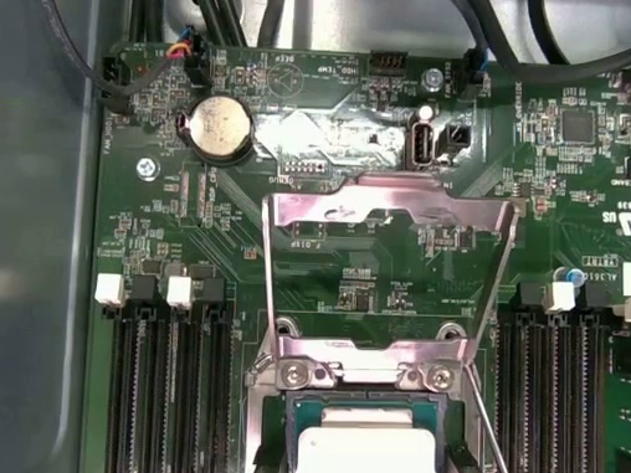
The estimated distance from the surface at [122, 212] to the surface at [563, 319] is 0.148 metres.
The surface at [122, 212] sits 0.165 metres from the camera.
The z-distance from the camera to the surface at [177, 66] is 0.171 metres.
